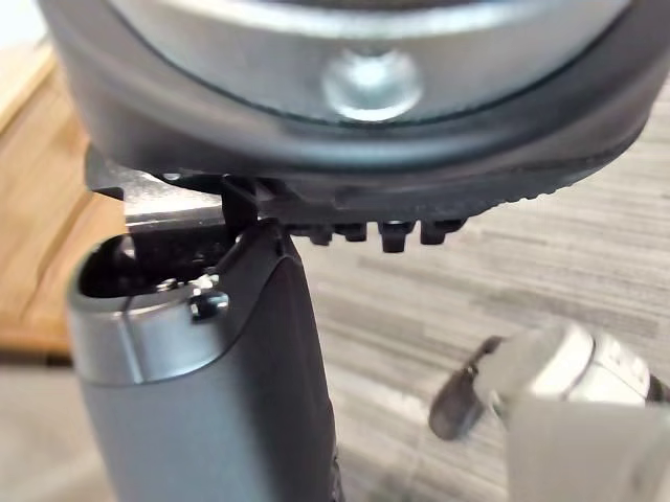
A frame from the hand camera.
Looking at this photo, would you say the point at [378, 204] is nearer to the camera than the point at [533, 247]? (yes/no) Yes
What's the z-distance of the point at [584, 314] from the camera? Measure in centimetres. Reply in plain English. Close to 57 cm.
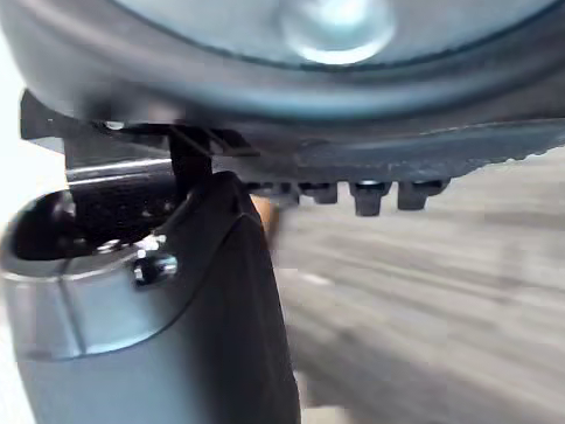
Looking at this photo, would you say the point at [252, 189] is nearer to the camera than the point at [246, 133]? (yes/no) No
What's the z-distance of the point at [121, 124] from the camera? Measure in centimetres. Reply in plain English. Close to 6 cm.
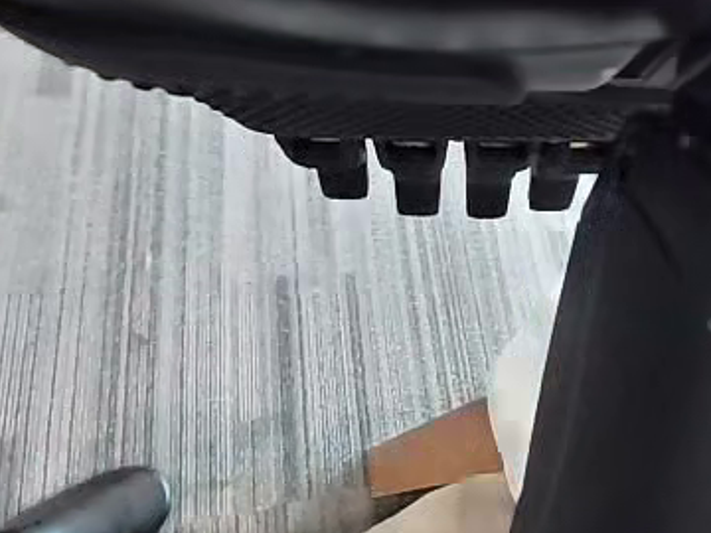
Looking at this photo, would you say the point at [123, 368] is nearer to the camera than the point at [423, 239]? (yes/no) Yes
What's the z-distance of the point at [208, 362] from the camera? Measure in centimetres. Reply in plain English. Close to 64 cm.
